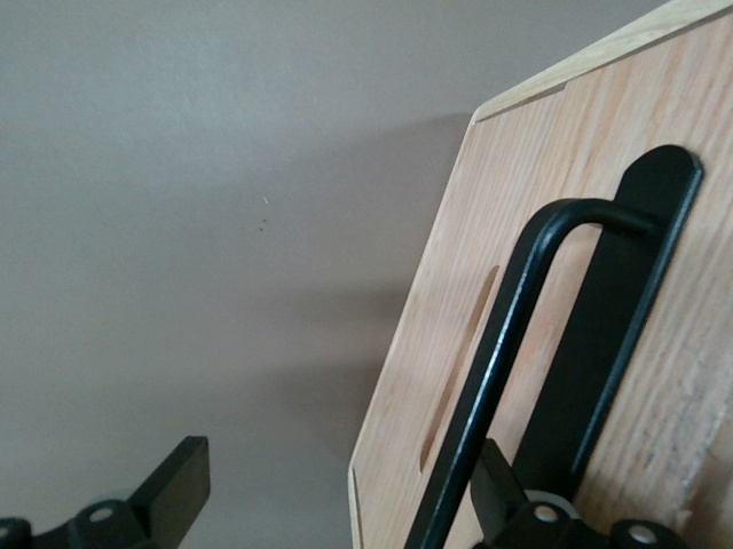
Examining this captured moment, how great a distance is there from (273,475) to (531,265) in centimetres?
37.3

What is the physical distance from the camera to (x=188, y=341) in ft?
1.217

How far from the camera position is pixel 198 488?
0.454 feet

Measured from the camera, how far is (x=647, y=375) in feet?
0.366

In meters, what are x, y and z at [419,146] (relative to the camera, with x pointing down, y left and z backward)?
(-0.109, -0.041, -0.361)

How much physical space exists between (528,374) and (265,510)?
354 mm

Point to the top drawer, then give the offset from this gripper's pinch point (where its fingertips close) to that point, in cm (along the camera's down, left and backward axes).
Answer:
(700,344), offset (-3.8, -8.7, 6.3)

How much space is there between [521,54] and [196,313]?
0.339m

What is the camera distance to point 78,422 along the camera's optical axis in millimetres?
373

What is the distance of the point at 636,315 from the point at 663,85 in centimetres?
7.3

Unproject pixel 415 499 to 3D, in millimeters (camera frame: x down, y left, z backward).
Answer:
(119, -25, -241)

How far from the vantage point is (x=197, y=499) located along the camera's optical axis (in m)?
0.137

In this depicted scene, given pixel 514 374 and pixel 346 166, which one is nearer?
pixel 514 374

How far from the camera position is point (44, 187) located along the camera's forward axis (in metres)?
0.332

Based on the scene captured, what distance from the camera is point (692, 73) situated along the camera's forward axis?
125mm

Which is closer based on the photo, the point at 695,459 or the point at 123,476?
the point at 695,459

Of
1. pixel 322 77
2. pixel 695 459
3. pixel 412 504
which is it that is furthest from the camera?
pixel 322 77

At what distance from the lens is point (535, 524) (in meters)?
0.097
